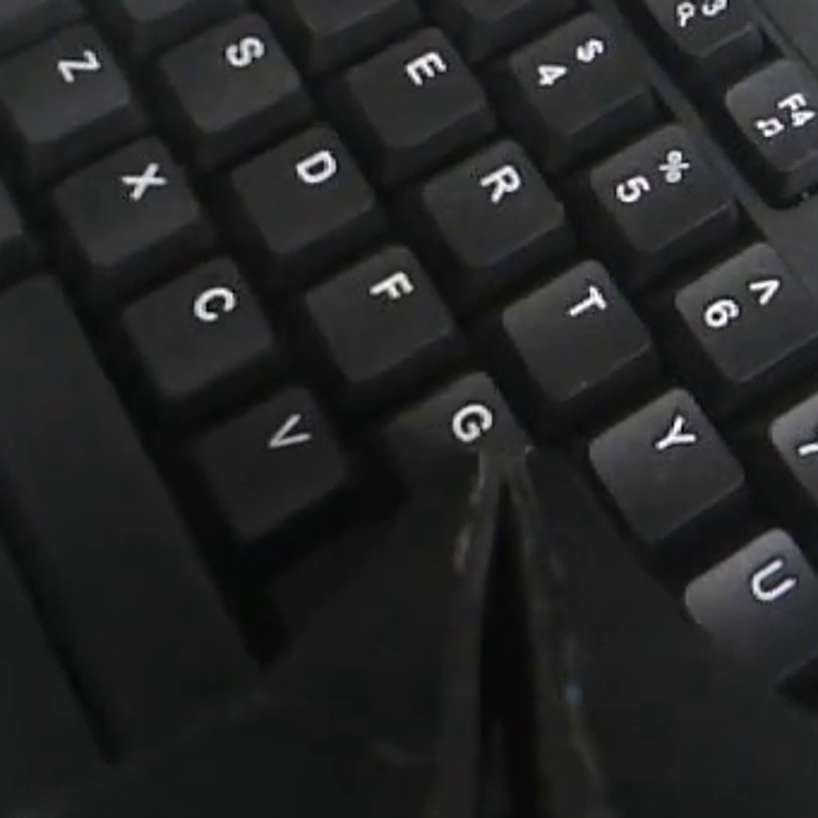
Aiming the tool tip at the keyboard at pixel (229, 123) without moving forward requires 33 mm to the left and 39 mm up.
Along the tool axis, the keyboard at pixel (229, 123) sits beyond the tool tip by 44 mm.
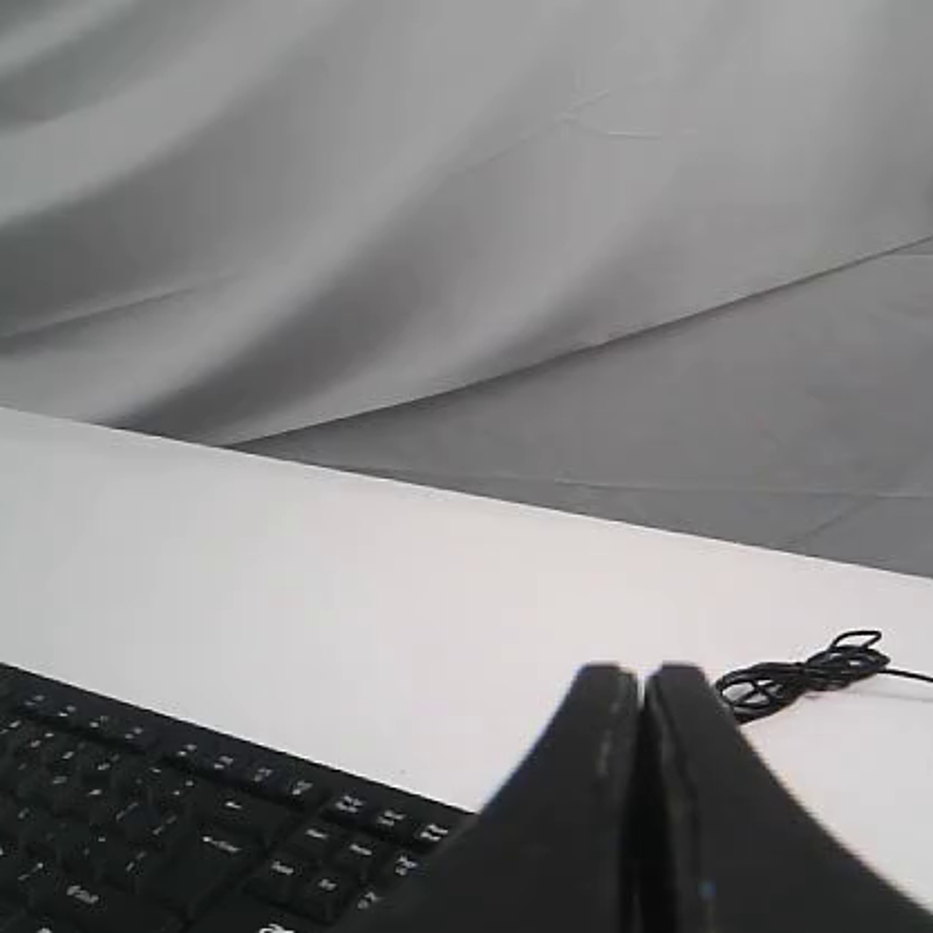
Aiming the tool tip at the keyboard at pixel (117, 855) without moving forward requires 177 mm to the left and 181 mm down.
Along the tool axis, the keyboard at pixel (117, 855) sits beyond the tool tip by 222 mm.
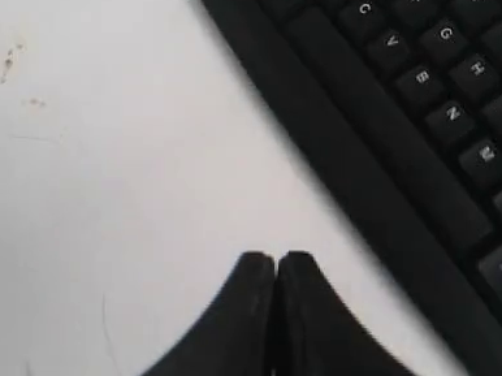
Aiming the tool tip at the keyboard at pixel (466, 67) without moving forward requires 77 mm to the right and 18 mm up.
Along the tool axis, the keyboard at pixel (466, 67) sits beyond the tool tip by 141 mm.
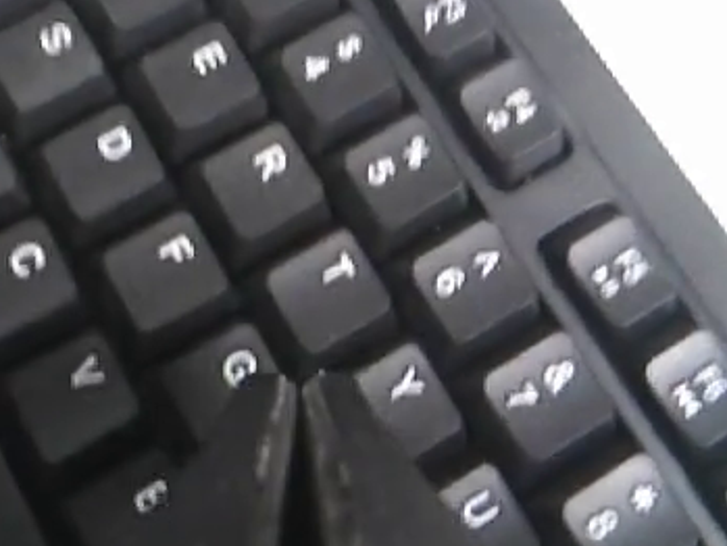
Aiming the tool tip at the keyboard at pixel (80, 94) without moving forward requires 31 mm to the left and 37 mm up.
Along the tool axis, the keyboard at pixel (80, 94) sits beyond the tool tip by 49 mm.
